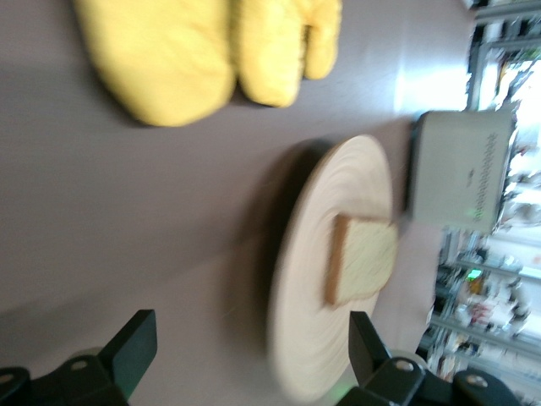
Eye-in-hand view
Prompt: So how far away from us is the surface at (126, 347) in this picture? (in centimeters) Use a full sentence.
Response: The depth of the surface at (126, 347) is 12.0cm.

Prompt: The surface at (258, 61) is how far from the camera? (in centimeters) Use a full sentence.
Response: The surface at (258, 61) has a depth from the camera of 22.4cm.

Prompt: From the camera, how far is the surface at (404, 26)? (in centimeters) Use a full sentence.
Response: From where the picture was taken, the surface at (404, 26) is about 54.3cm away.

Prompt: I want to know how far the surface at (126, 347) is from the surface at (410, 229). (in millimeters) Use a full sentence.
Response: distance from the surface at (126, 347) to the surface at (410, 229) is roughly 810mm

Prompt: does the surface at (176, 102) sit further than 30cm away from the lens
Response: Nope

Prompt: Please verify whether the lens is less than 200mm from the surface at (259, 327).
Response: Nope

